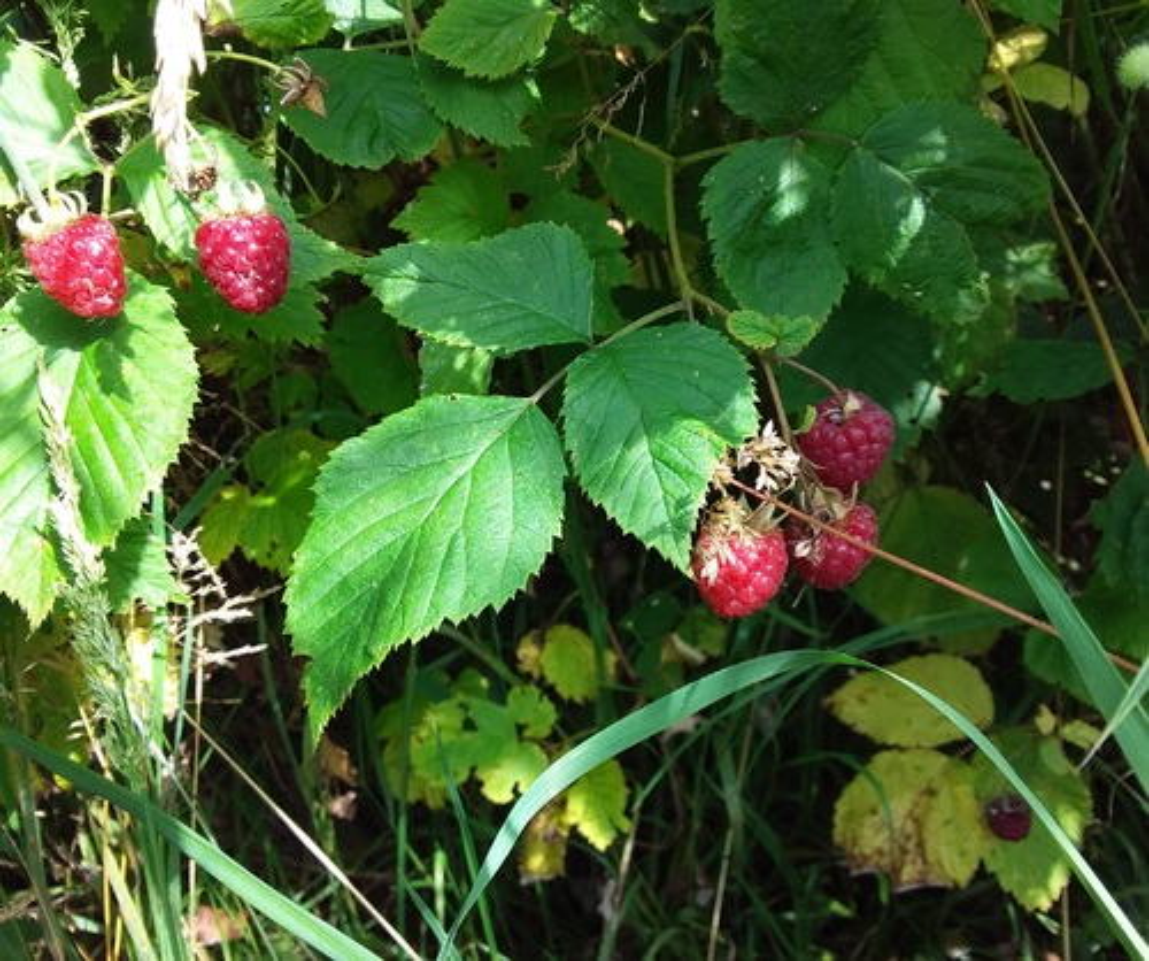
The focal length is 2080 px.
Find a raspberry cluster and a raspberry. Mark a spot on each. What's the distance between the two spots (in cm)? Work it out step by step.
Raspberry cluster: at (821, 497), depth: about 38.0 cm
Raspberry: at (244, 251), depth: about 37.1 cm
Gap across the image: about 11.3 cm
Depth gap = 38.0 - 37.1 = 0.9 cm
Total distance = sqrt(gap across the image^2 + depth gap^2) = sqrt(11.3^2 + 0.9^2) = 11.3 cm
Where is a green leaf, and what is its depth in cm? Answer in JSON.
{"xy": [421, 534], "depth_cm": 37.2}
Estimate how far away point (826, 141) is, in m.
0.426
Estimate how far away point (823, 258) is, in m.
0.414
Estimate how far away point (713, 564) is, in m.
0.371
